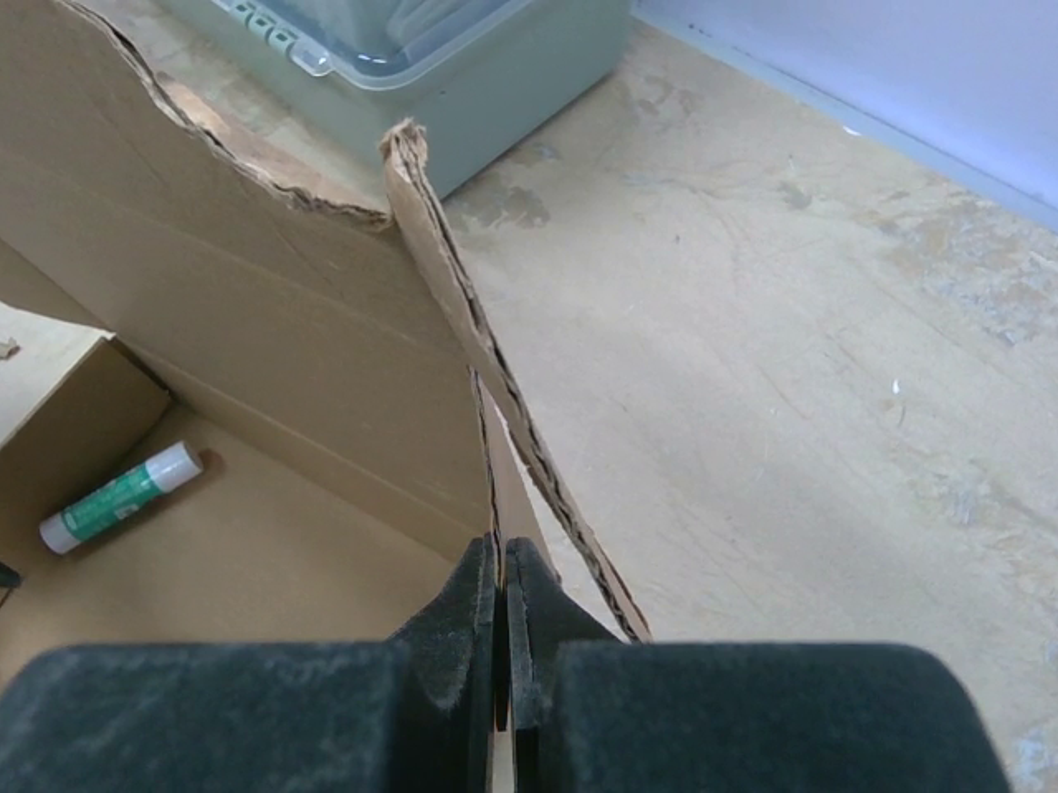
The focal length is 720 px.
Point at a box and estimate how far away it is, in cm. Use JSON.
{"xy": [301, 354], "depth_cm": 19.4}
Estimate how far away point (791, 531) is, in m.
0.339
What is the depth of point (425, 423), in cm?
19.0
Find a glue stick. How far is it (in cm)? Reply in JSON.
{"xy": [171, 470], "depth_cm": 36.6}
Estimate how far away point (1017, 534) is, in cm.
32.8
